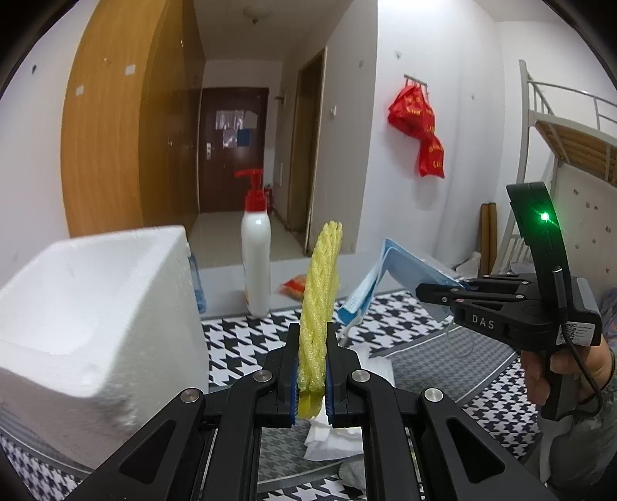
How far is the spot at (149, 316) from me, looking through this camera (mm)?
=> Approximately 99 millimeters.
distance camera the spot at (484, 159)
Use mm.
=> Depth: 1492 millimeters.
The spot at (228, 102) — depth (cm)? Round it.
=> Around 278 centimeters.
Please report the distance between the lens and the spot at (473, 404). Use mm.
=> 199 millimeters.
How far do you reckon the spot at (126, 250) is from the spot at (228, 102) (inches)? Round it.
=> Close to 148 inches.
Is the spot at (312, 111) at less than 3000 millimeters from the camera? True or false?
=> true
